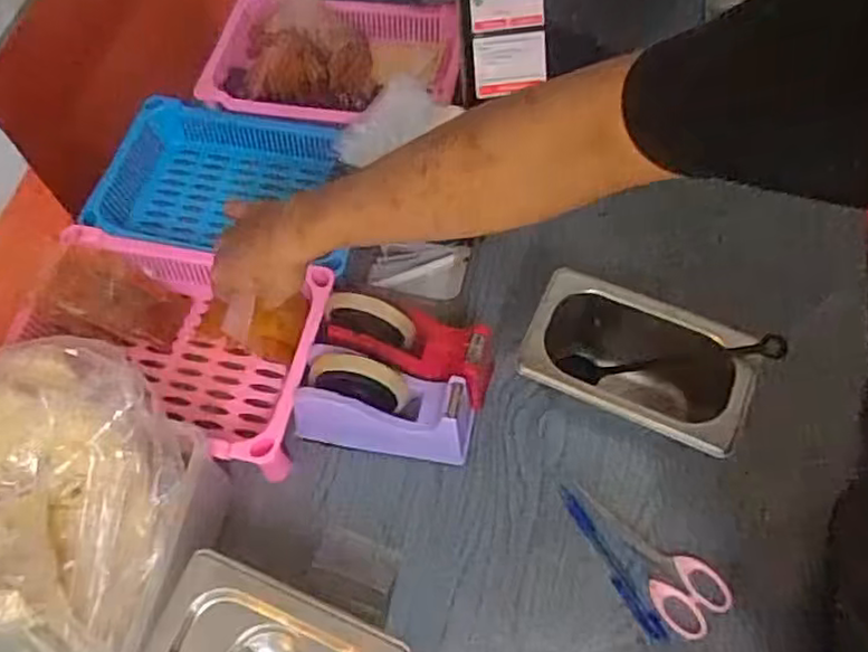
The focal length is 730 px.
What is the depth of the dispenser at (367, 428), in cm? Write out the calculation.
Edge pixels: (294, 421), (474, 421)
Real size parallel to the image plane ≈ 16.1 cm
Size in pixels = 474 − 294 = 180 px
Distance = focal length × real size ÷ size in pixels = 730 × 16.1 ÷ 180 = 65.3 cm
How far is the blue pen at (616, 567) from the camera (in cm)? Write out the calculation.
Edge pixels: (560, 488), (662, 640)
Real size parallel to the image plane ≈ 15.5 cm
Size in pixels = √((662 − 560)² + (640 − 488)²) = 183 px
Distance = focal length × real size ÷ size in pixels = 730 × 15.5 ÷ 183 = 61.8 cm
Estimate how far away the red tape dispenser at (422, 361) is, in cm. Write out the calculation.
Edge pixels: (327, 325), (484, 398)
Real size parallel to the image plane ≈ 16.0 cm
Size in pixels = √((484 − 327)² + (398 − 325)²) = 173 px
Distance = focal length × real size ÷ size in pixels = 730 × 16.0 ÷ 173 = 67.5 cm
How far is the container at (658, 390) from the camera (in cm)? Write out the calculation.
Edge pixels: (534, 312), (750, 404)
Real size parallel to the image plane ≈ 20.6 cm
Size in pixels = √((750 − 534)² + (404 − 312)²) = 235 px
Distance = focal length × real size ÷ size in pixels = 730 × 20.6 ÷ 235 = 64.0 cm
